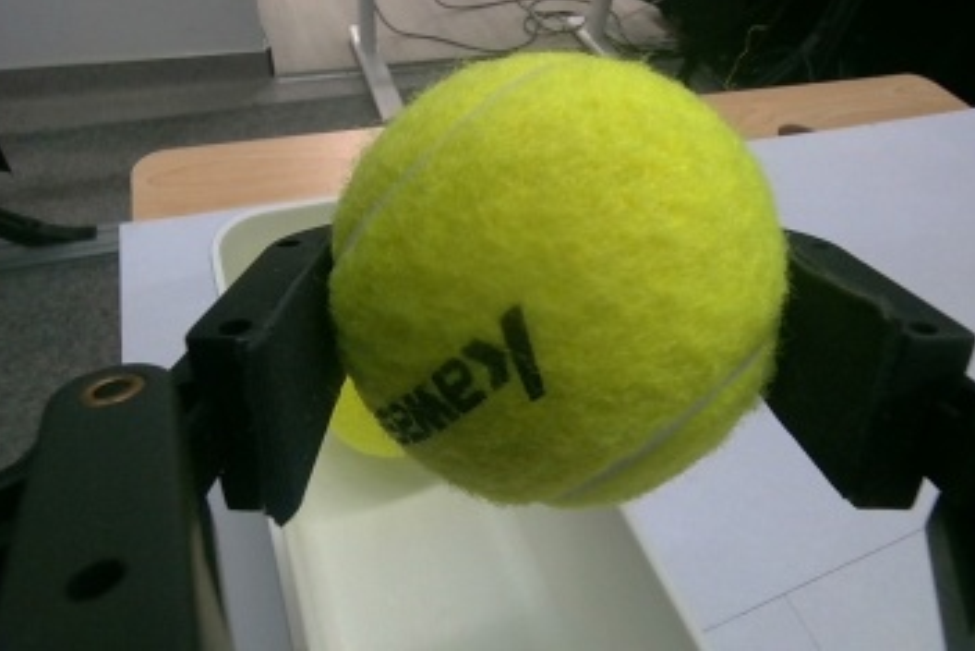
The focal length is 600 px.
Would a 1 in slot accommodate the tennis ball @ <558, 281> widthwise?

no

